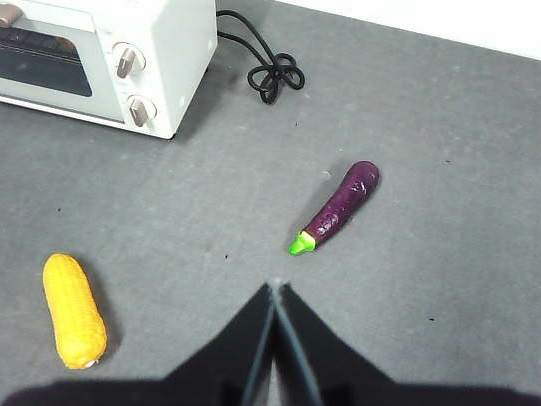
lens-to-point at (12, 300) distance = 49.6 cm
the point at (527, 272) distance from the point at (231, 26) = 59.6 cm
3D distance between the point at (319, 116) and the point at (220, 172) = 18.1 cm
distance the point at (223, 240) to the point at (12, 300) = 23.7 cm
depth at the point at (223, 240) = 55.2 cm
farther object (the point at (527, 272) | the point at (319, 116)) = the point at (319, 116)
